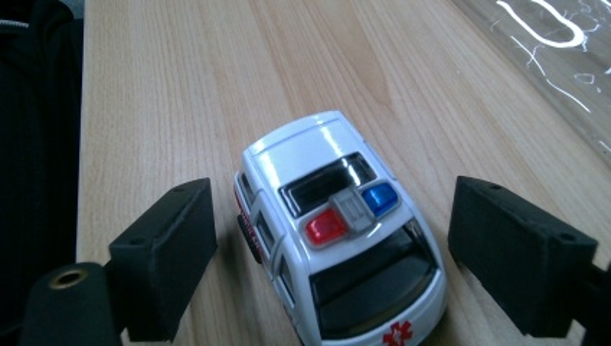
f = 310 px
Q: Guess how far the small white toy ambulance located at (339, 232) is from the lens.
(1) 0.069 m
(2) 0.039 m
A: 1
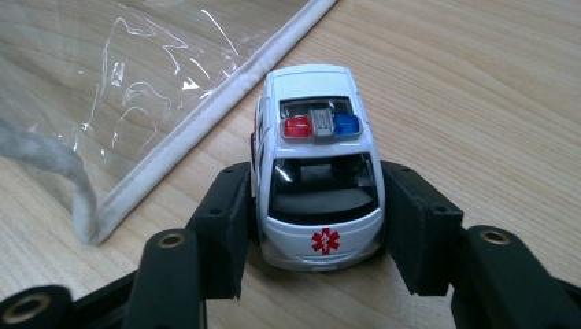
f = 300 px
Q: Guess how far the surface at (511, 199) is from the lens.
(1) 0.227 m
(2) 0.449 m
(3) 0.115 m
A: 3
